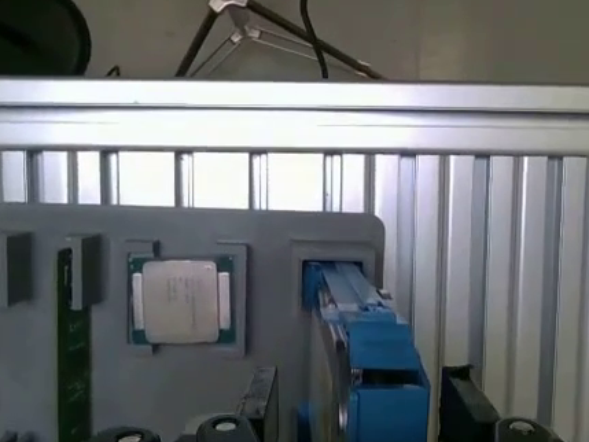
what is distance of the small square silver chip located at (180, 301) to the camera Answer: approx. 27.6 centimetres
What's the distance to the grey holder tray located at (154, 228) from the camera position? Answer: approx. 28.8 centimetres
What's the length of the vector from the green memory stick located at (76, 353) to the grey holder tray located at (154, 228)? Answer: approx. 7.5 centimetres
Depth order question: does the disk located at (386, 430) come after the point at (451, 268) going away from the camera? (yes/no) Answer: no
At what distance from the camera does the point at (571, 367) appear? Answer: approx. 29.2 centimetres
